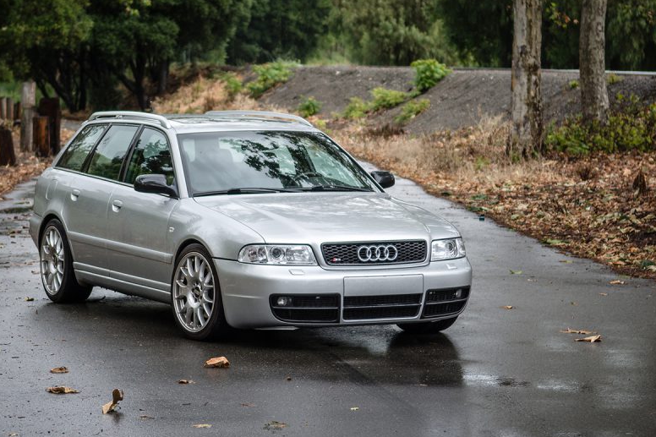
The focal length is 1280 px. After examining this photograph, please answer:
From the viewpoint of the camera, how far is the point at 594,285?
12.3 metres

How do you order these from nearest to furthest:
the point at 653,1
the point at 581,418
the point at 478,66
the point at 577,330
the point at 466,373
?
the point at 581,418 < the point at 466,373 < the point at 577,330 < the point at 653,1 < the point at 478,66

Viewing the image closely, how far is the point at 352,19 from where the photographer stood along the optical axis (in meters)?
68.1

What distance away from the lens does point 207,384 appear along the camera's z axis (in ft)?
25.8

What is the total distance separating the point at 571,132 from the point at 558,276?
16605 millimetres

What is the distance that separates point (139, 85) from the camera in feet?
197

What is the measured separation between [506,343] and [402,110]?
34800 millimetres

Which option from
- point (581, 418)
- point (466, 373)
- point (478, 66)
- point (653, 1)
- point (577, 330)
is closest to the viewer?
point (581, 418)

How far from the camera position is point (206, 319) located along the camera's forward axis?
9189 millimetres

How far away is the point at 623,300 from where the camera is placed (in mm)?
11371

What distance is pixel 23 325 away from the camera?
1009 cm

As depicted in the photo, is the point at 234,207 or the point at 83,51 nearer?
the point at 234,207

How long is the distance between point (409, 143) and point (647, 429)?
23.6 meters

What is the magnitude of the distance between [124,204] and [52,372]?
2.29m

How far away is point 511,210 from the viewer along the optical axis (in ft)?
62.4

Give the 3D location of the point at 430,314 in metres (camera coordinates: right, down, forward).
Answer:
(0.72, 0.67, 9.10)

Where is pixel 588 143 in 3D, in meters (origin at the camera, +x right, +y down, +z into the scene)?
(5.72, -1.65, 28.24)

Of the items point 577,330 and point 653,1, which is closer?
point 577,330

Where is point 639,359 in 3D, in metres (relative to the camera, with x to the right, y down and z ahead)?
(2.10, 0.95, 8.74)

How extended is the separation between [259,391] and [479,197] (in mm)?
13862

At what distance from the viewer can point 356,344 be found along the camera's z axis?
9.30 meters

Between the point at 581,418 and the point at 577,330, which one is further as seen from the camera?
the point at 577,330

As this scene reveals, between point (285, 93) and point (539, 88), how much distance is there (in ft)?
106
